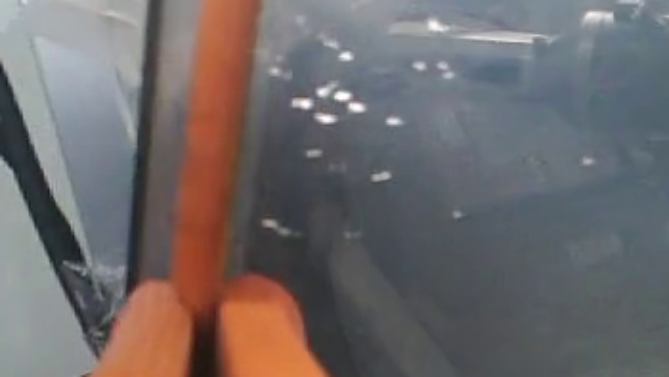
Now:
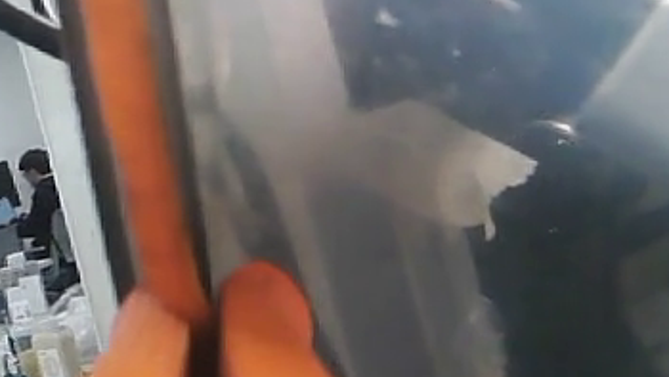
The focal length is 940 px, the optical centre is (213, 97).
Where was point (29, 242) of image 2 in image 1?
out of view
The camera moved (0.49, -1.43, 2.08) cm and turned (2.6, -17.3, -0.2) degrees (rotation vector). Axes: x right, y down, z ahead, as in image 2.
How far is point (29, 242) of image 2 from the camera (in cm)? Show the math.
In image 1: out of view, so can't triangulate
Depth by eye ~ 309.7 cm
